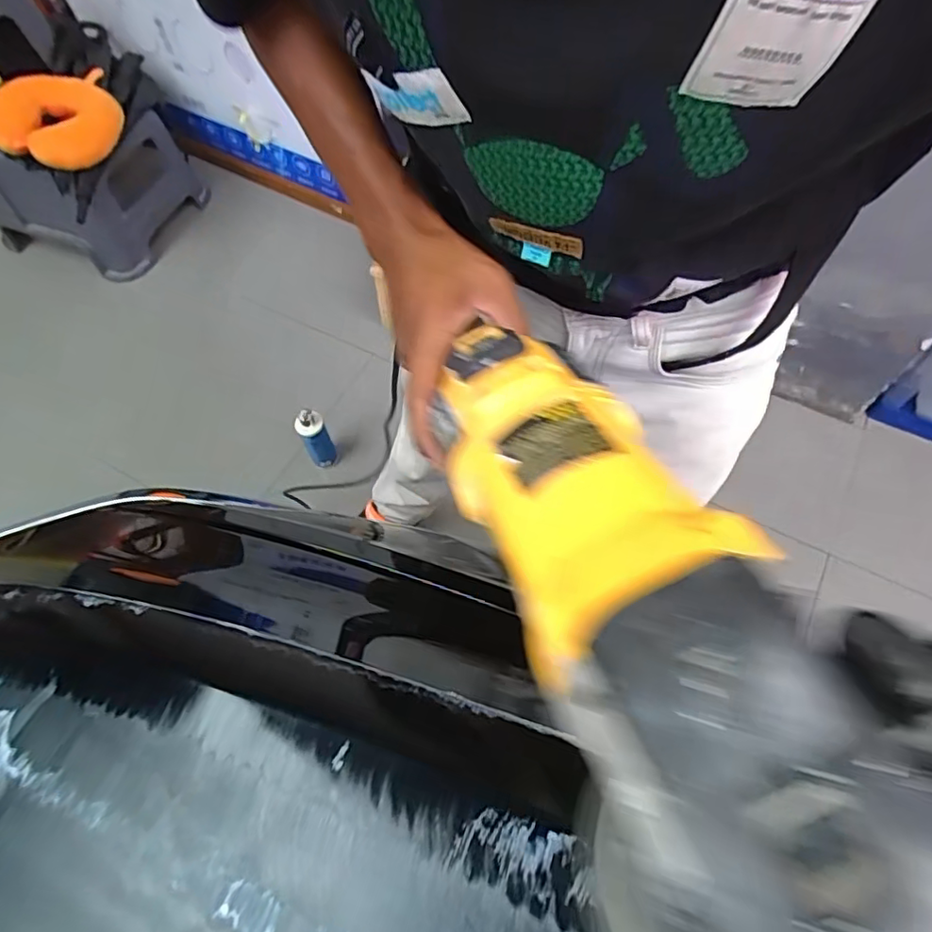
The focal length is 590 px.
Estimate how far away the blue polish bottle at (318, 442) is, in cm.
135.6
